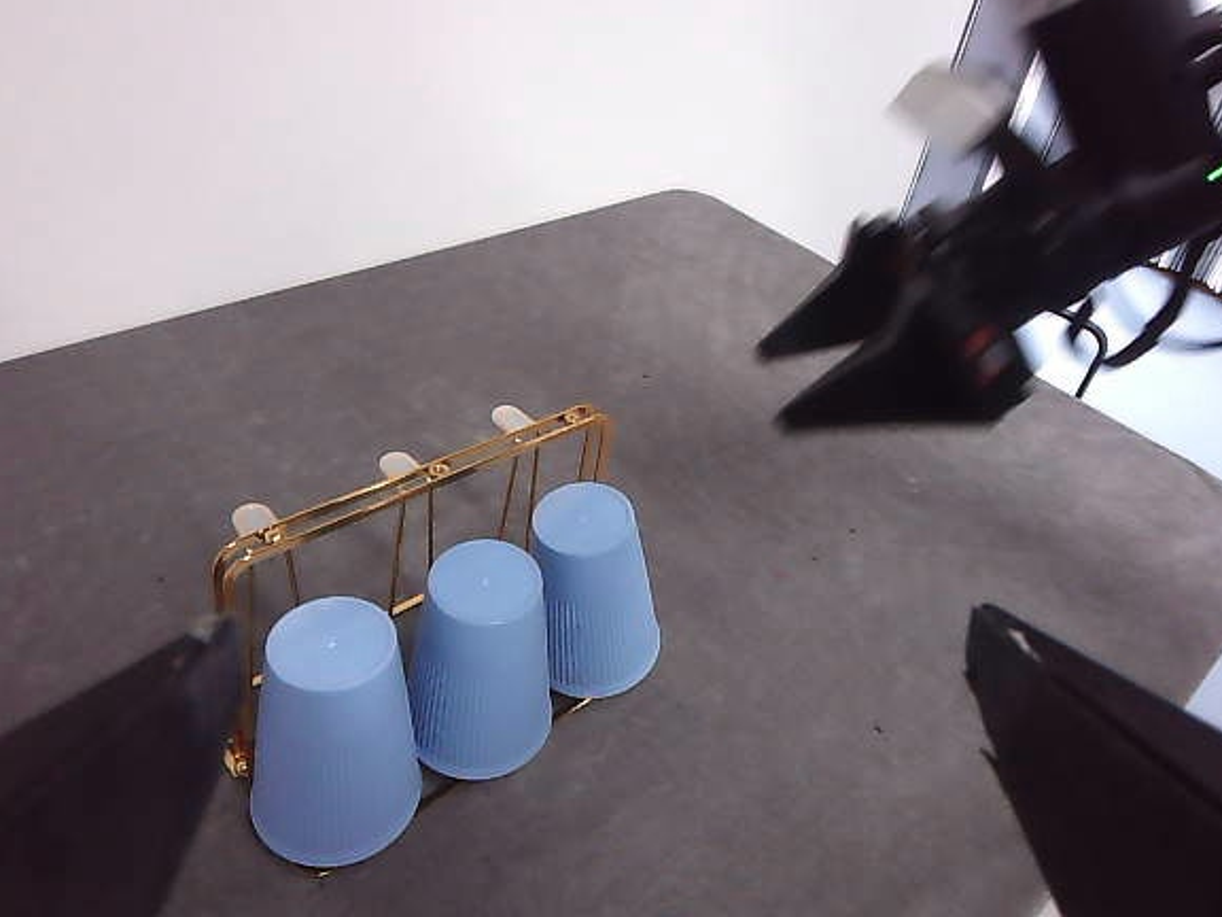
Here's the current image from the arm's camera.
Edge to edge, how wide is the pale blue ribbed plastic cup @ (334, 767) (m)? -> 0.072 m or so.
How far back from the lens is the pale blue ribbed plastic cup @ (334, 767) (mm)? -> 434 mm from the camera.
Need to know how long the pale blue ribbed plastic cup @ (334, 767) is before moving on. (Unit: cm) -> About 12.9 cm, I think.
